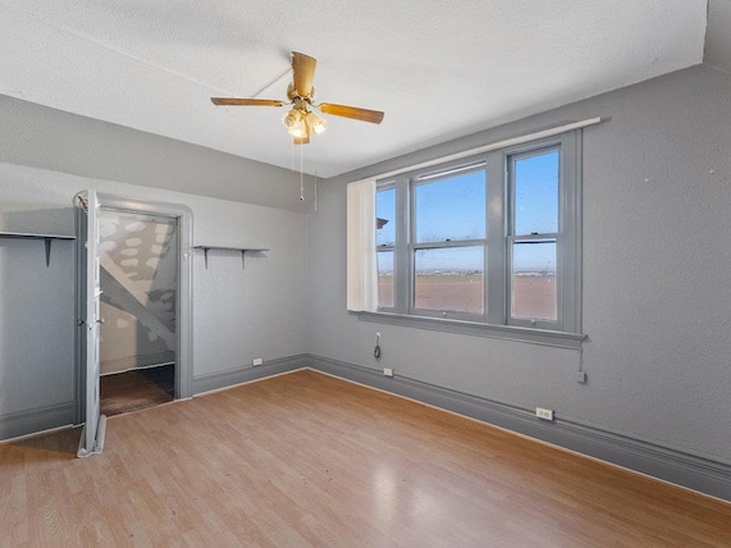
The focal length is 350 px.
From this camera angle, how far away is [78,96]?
2.38 m

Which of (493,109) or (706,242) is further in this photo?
(493,109)

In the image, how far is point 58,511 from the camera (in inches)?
75.6

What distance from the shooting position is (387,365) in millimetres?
3809

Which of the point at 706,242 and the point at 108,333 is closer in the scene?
the point at 706,242

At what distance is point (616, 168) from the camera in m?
2.37

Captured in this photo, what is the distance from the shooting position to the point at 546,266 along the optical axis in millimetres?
2774

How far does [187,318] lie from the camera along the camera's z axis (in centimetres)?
369

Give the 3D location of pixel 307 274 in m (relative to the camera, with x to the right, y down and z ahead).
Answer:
(-0.80, 0.01, 4.82)

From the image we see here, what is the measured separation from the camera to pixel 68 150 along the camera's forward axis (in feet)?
9.34

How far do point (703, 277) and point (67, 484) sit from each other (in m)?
4.09

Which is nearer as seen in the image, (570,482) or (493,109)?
(570,482)

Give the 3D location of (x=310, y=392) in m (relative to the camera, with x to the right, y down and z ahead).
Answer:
(-0.61, 1.32, 3.84)

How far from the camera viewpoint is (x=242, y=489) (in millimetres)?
2118

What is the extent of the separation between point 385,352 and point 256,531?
2237mm

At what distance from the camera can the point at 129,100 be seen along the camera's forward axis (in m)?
2.46

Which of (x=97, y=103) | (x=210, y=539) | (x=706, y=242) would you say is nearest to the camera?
(x=210, y=539)

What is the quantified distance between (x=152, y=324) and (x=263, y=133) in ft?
12.2

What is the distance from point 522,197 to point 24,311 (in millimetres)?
4235

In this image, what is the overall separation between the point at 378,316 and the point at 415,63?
254 cm

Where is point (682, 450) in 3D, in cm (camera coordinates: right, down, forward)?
(195, 108, 212)

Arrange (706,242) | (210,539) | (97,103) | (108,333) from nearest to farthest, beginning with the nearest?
(210,539) → (706,242) → (97,103) → (108,333)

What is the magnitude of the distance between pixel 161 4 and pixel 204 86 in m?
0.73
